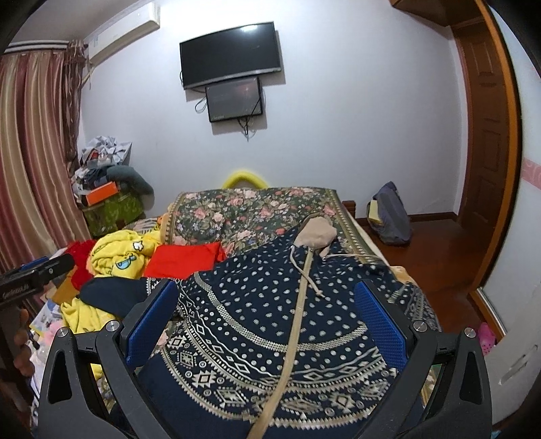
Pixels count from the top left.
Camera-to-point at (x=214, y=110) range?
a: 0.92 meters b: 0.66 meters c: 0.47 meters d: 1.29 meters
d

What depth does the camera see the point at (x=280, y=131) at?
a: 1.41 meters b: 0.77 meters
a

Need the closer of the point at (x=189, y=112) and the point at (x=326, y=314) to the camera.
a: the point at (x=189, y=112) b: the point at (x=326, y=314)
b

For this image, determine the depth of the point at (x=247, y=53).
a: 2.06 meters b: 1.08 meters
b

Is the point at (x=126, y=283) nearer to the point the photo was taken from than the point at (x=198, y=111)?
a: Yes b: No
a

